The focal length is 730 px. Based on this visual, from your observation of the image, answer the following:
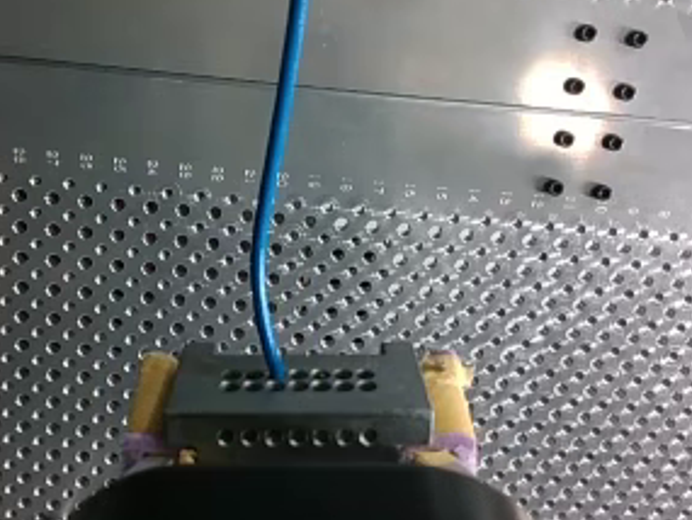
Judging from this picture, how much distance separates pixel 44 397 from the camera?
48.0 cm

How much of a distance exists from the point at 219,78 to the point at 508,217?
7.86 inches

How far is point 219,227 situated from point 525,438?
10.21 inches

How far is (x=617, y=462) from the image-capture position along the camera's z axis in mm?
532

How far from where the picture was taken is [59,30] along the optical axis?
41.7 centimetres

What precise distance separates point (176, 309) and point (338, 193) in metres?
0.130

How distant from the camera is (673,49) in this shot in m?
0.452

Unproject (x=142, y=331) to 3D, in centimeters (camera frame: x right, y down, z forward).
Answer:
(-13.5, 4.7, 47.3)

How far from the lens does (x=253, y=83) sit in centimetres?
43.8

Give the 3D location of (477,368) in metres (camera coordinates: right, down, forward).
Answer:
(0.088, 0.073, 0.502)

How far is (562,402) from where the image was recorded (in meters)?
0.514

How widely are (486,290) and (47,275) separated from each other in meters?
0.285

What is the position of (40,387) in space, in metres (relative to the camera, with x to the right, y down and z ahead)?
(-0.207, 0.086, 0.481)

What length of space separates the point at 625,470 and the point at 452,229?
0.729 ft

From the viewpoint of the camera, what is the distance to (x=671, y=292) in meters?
0.498

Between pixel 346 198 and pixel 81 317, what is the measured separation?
18.9 centimetres

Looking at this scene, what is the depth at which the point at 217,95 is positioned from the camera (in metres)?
0.436

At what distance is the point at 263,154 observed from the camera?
0.448m
